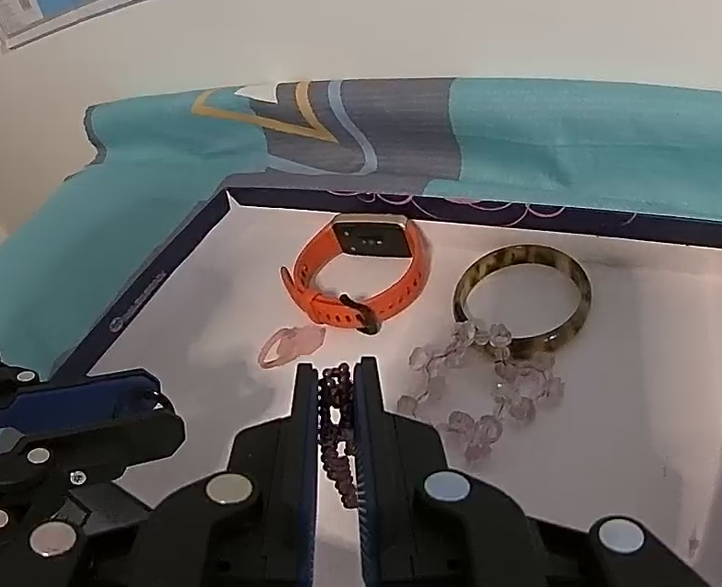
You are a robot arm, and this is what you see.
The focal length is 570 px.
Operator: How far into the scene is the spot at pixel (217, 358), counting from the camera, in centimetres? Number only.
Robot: 27.5
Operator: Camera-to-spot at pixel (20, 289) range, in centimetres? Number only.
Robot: 39.2
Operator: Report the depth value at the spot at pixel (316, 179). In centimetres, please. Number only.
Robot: 38.1
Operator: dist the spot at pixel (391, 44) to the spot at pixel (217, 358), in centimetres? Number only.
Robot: 22.1
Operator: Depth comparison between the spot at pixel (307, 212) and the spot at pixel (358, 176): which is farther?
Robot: spot at pixel (358, 176)
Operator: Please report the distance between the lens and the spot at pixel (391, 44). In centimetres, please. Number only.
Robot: 33.6
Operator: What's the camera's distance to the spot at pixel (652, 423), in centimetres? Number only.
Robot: 18.5
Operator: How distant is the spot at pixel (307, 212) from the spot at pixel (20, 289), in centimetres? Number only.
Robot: 25.6
